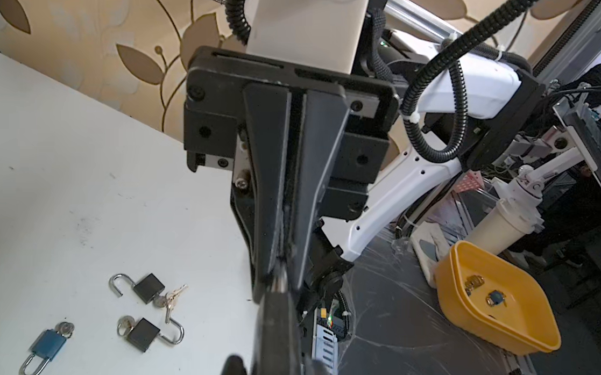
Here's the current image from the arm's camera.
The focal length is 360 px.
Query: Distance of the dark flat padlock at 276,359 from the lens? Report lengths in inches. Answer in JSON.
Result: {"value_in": 3.4}
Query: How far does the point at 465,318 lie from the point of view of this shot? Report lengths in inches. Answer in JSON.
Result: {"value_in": 28.6}
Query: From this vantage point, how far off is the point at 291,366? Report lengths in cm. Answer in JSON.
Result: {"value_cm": 8.6}
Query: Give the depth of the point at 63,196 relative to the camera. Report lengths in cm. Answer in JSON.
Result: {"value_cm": 53.5}
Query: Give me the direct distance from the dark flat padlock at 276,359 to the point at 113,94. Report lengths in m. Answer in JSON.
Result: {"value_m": 0.854}
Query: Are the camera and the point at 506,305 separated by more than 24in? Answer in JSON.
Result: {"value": true}
